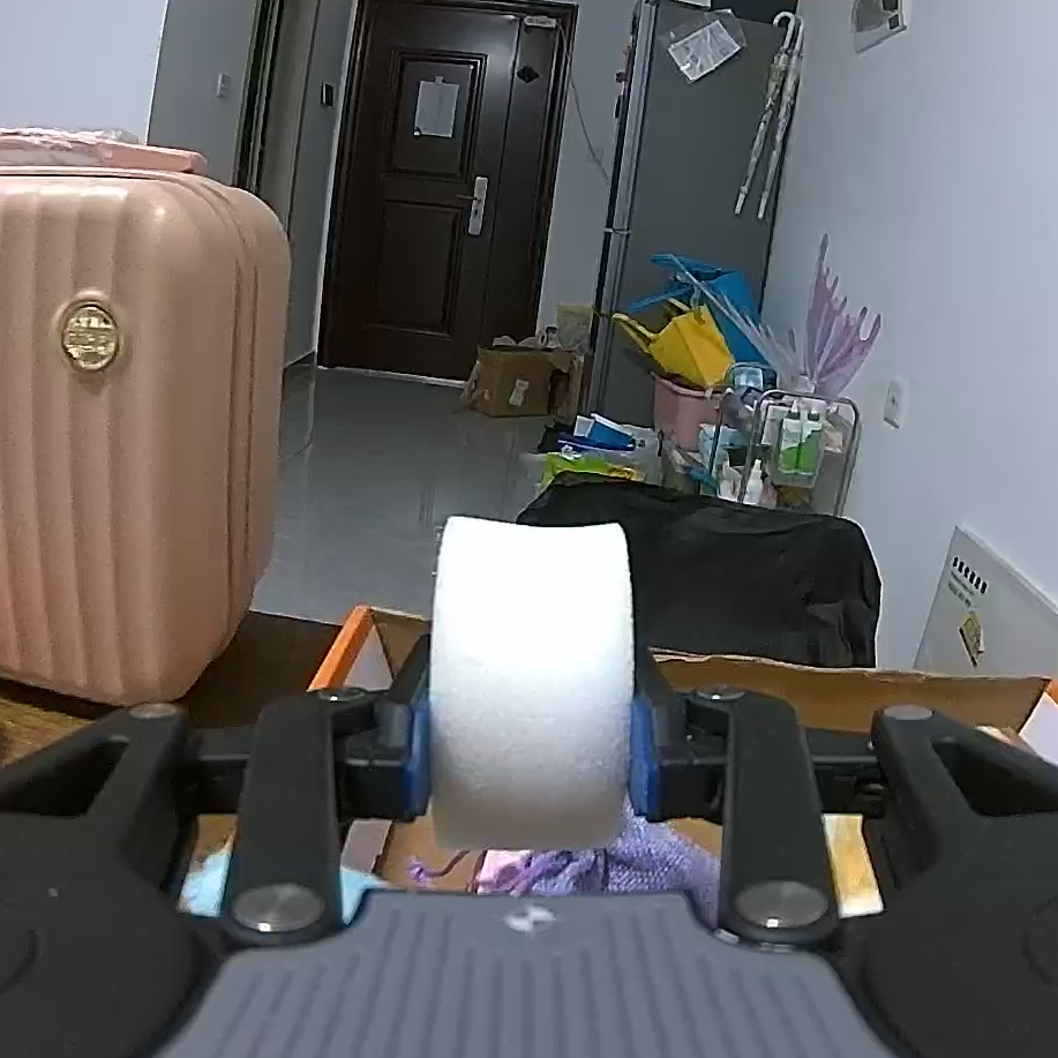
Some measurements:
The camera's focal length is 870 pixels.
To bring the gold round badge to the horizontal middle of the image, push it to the right.
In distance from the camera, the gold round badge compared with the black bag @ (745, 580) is closer.
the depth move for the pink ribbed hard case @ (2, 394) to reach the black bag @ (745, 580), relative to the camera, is farther
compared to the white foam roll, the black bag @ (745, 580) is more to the right in this shot.
